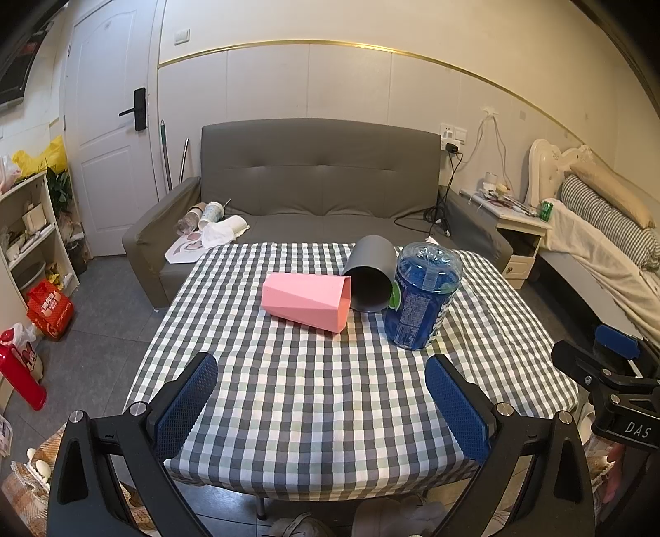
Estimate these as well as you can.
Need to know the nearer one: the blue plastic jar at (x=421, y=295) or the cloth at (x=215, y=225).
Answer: blue plastic jar
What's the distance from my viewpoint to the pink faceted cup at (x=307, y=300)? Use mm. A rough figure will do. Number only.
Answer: 266
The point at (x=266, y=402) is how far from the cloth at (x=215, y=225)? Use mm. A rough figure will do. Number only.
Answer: 830
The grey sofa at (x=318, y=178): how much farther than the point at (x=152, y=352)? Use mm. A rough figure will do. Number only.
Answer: 820
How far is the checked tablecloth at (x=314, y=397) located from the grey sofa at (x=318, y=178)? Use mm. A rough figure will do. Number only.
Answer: 1017
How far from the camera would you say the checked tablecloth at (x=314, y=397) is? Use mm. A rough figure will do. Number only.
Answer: 223
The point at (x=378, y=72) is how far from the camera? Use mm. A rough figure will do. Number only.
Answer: 877
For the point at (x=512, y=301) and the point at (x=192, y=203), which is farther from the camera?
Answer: point at (x=192, y=203)
